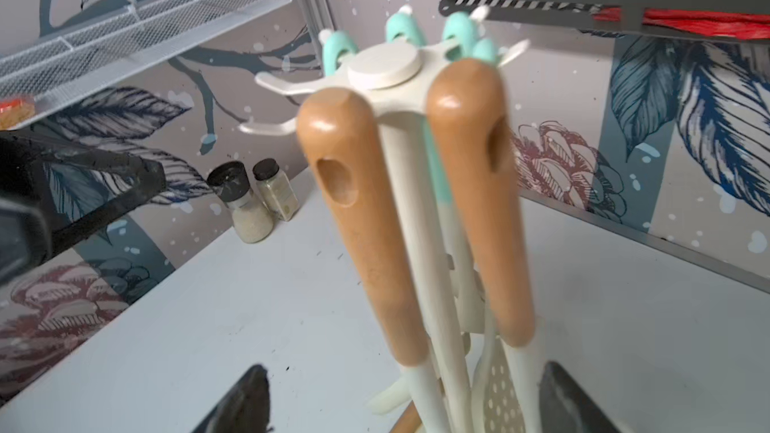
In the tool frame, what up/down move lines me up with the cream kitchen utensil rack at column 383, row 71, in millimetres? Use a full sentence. The gripper's vertical error to the cream kitchen utensil rack at column 383, row 71, expressed in its own frame, is 55 mm up.
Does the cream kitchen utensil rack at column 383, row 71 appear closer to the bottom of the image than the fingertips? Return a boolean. False.
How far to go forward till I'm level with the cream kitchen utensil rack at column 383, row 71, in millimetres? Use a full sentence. The approach depth from the fingertips to the cream kitchen utensil rack at column 383, row 71 is about 68 mm.
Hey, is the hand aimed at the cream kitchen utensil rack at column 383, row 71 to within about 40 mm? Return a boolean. false
